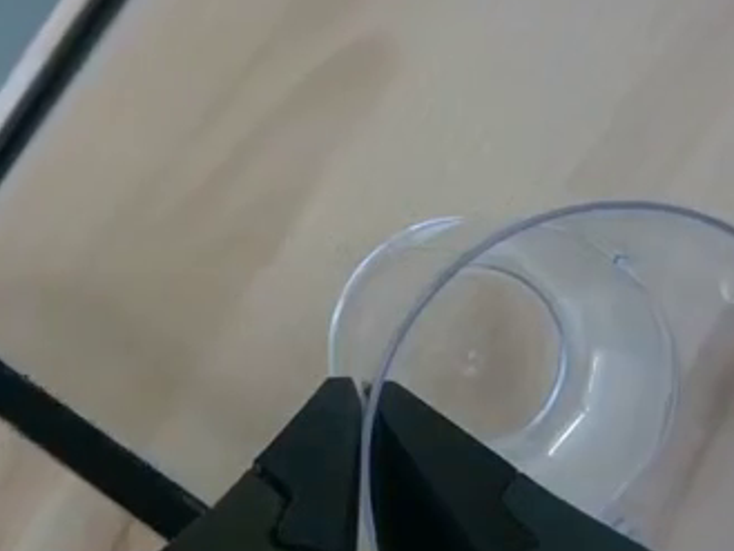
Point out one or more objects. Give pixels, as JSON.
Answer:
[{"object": "clear glass cup", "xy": [614, 378]}]

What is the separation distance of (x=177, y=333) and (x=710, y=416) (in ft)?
0.937

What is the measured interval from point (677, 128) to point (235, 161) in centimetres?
14.1

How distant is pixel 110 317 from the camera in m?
0.210

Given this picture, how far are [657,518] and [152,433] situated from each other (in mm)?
272

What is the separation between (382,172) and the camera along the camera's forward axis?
226mm

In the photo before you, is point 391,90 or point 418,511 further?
point 391,90

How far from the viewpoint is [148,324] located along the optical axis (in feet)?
0.692

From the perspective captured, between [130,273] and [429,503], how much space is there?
163mm

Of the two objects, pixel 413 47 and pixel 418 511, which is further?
pixel 413 47

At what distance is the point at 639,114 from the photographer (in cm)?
24.1

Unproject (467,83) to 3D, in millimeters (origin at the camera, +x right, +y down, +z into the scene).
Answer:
(31, -61, 233)

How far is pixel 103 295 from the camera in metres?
0.211

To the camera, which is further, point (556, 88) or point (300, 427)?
point (556, 88)

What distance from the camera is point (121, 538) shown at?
35.7cm

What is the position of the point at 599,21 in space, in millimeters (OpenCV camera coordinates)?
(74, -82, 243)

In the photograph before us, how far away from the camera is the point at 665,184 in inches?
9.36

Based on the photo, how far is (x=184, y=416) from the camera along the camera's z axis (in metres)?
0.207
